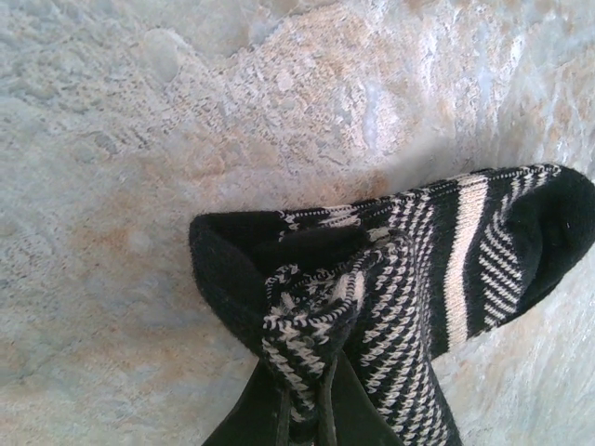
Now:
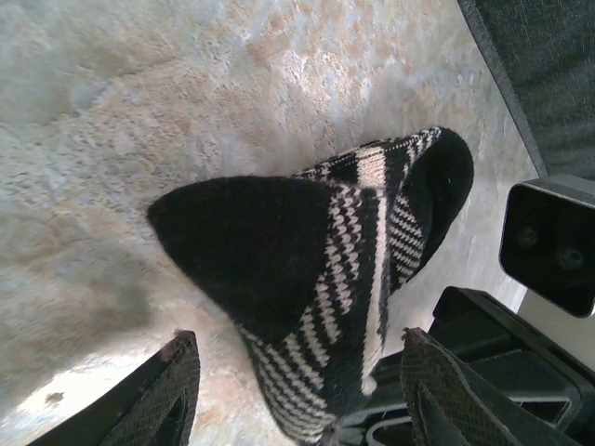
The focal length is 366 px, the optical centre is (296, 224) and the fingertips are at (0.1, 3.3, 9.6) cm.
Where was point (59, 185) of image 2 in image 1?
[231, 112]
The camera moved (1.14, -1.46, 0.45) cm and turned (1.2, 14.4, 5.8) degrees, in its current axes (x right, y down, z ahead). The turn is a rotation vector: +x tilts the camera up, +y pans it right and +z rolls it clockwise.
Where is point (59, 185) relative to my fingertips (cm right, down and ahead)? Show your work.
Match in image 1: (231, 112)
Lens distortion: small
Corrected for the turn = (231, 112) rotated by (-1.2, -14.4, -5.8) degrees = (118, 124)
Parallax in y = 124 - 185 = -61 px
Pixels from centre = 124 - 224 = -100 px
Depth = (focal length · move down - pixels from centre · move ahead) / parallax = (366 · (-1.46) - (-100) · 0.45) / (-61) = (-534.36 - (-45)) / (-61) = -489.36 / (-61) = 8.0 cm
Right of the camera = (x - centre x) · depth / focal length = (59 - 296) · 8.0 / 366 = -5.2 cm
Down from the camera = (y - centre y) · depth / focal length = (185 - 224) · 8.0 / 366 = -0.9 cm
From the fingertips = (right, down, depth) - fingertips = (-5.2, -0.9, 8.0) - (0.1, 3.3, 9.6) = (-5.3, -4.2, -1.6) cm
Is that point where the fingertips would close? no
